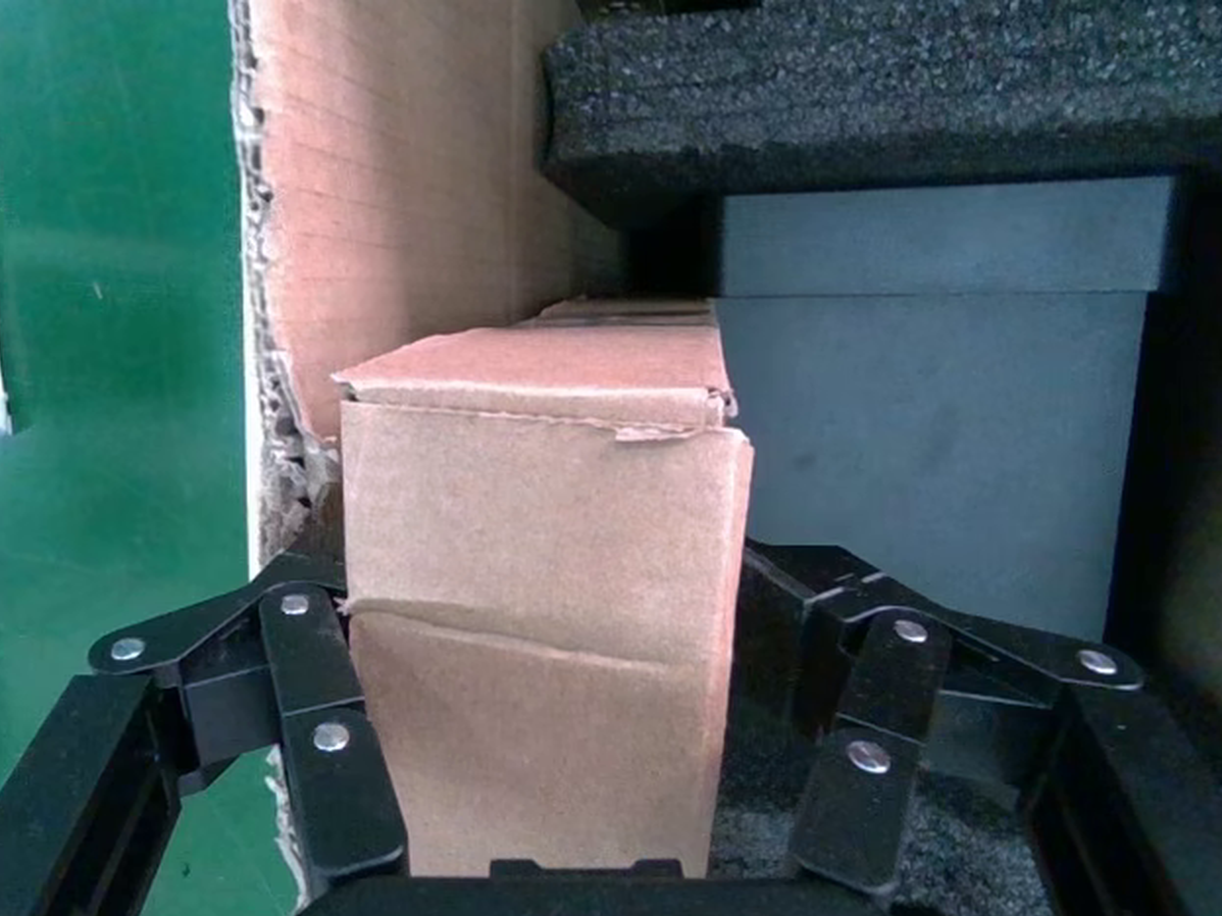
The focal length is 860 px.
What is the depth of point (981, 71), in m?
0.225
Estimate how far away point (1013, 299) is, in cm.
30.7
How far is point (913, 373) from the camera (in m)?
0.327
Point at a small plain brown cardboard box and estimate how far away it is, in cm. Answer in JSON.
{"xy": [550, 459], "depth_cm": 12.3}
